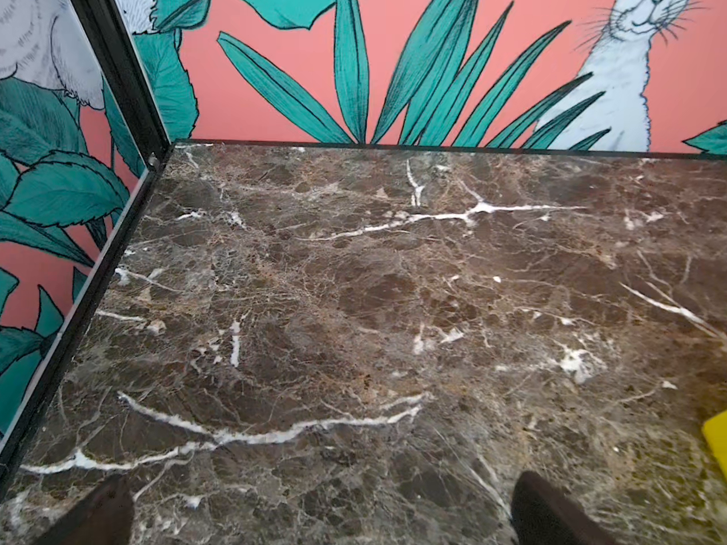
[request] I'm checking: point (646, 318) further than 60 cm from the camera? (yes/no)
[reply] No.
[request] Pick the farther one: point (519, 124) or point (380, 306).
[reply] Point (519, 124).
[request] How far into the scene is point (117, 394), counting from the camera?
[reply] 27.0 cm.
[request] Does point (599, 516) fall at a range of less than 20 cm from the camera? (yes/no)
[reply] No.
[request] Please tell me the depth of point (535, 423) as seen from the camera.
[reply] 28.2 cm.
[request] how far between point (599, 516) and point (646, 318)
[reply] 16.1 cm.
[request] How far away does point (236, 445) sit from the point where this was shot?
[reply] 25.7 cm.
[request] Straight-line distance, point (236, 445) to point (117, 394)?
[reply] 10.1 cm.
